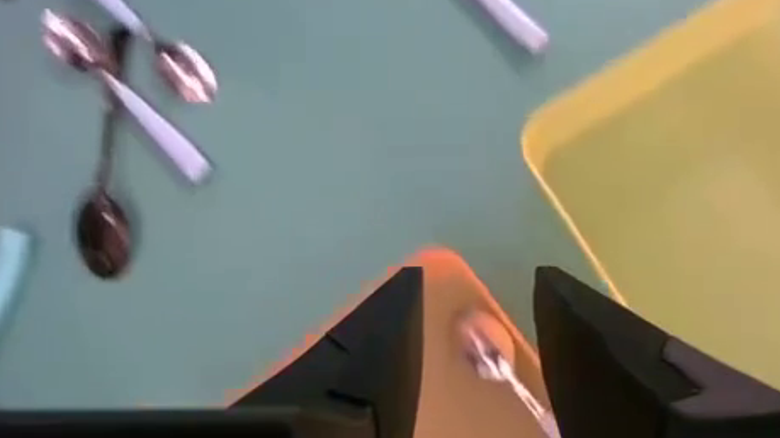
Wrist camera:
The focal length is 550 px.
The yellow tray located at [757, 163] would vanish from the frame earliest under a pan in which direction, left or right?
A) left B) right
A

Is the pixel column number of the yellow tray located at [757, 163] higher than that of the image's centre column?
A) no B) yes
B

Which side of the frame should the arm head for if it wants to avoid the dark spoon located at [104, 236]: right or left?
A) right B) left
A

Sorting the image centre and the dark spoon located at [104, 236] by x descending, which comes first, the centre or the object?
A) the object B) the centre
B

